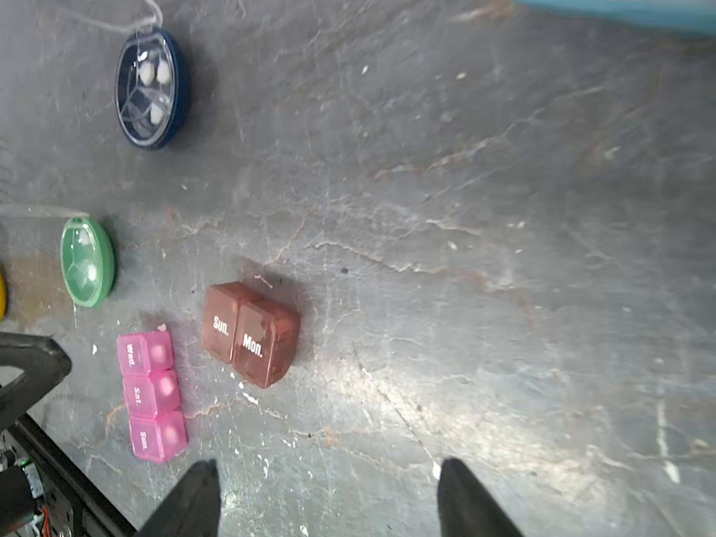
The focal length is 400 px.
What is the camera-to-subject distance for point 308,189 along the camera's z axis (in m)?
0.212

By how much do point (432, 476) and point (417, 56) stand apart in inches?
7.05

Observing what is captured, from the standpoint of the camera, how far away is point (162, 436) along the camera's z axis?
278 millimetres

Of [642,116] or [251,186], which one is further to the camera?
[251,186]

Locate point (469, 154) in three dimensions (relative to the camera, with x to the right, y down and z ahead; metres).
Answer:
(0.045, -0.044, 0.168)

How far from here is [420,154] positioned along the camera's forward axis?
17.9 centimetres

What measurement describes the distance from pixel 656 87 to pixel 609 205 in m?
0.037

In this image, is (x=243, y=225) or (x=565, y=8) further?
(x=243, y=225)

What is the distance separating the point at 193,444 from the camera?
0.959ft

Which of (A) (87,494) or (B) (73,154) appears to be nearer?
(B) (73,154)

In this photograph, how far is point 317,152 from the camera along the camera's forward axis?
0.206m

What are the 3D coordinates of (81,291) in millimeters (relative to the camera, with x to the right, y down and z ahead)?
(-244, 19, 332)

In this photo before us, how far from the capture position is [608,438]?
156 millimetres

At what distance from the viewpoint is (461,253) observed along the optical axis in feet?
0.574

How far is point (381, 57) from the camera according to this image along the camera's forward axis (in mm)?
182

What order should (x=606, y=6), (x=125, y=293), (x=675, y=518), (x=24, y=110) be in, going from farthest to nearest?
1. (x=24, y=110)
2. (x=125, y=293)
3. (x=675, y=518)
4. (x=606, y=6)

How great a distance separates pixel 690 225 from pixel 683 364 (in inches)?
1.69

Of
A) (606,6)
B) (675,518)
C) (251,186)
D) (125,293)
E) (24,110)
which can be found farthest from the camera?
(24,110)

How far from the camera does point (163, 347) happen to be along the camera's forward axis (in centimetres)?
28.6

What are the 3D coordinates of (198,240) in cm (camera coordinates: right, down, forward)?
(-11.0, -1.8, 26.4)

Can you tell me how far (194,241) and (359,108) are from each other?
146mm

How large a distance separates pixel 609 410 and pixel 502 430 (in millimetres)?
40

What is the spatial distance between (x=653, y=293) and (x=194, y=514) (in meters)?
0.152
